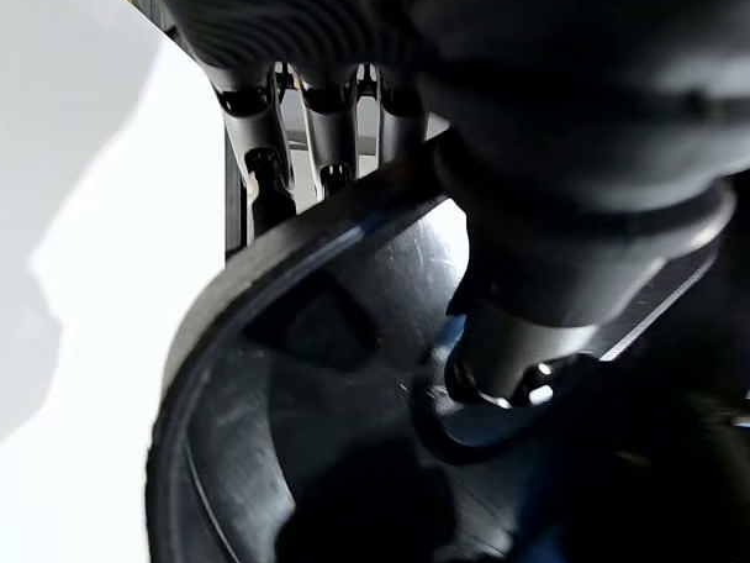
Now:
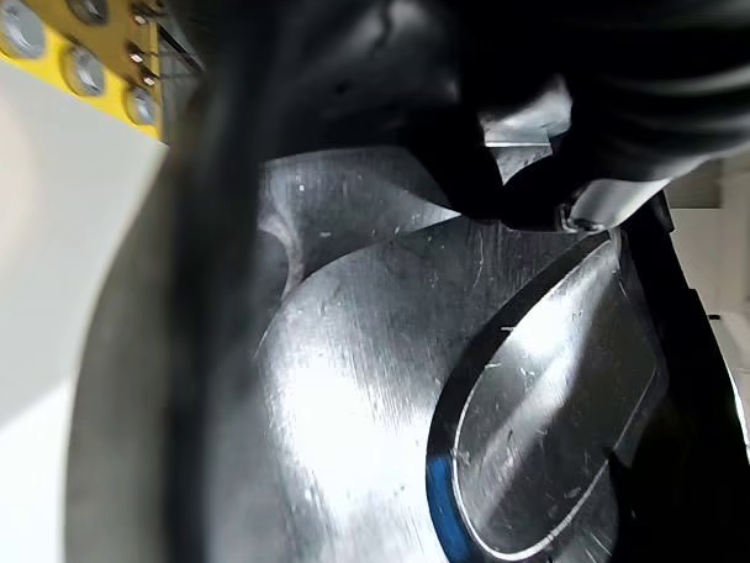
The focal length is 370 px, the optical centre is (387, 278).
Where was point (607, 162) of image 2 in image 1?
on the gripper
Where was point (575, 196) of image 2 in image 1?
on the gripper
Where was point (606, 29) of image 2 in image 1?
on the gripper
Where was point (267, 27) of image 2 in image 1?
on the gripper
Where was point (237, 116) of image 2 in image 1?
on the gripper
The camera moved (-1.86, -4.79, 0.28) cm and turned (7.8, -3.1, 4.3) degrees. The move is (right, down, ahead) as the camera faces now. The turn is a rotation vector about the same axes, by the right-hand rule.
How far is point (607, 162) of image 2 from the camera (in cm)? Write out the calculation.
In image 1: it moves with the camera, so can't triangulate
Depth: about 6.2 cm
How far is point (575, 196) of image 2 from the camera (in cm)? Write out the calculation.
In image 1: it moves with the camera, so can't triangulate
Depth: about 7.3 cm
